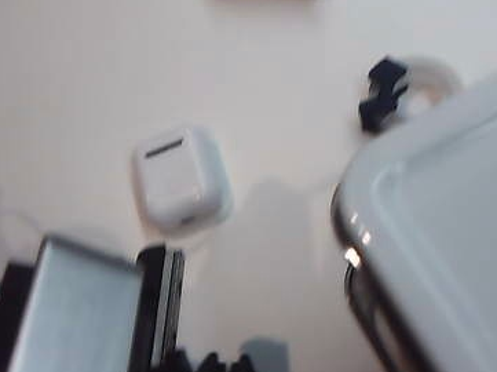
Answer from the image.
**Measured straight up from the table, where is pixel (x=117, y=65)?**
about 0.0in

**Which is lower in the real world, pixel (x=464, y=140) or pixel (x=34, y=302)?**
pixel (x=464, y=140)

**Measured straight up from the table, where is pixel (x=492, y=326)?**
about 6.2in

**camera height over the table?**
about 11.3in

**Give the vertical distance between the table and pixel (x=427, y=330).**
about 6.2in

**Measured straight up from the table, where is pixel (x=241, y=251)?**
about 0.0in

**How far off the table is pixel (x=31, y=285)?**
about 7.2in

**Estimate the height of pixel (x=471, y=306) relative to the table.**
about 6.2in

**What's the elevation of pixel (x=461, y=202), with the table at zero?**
about 6.2in

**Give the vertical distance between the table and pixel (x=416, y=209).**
about 6.2in

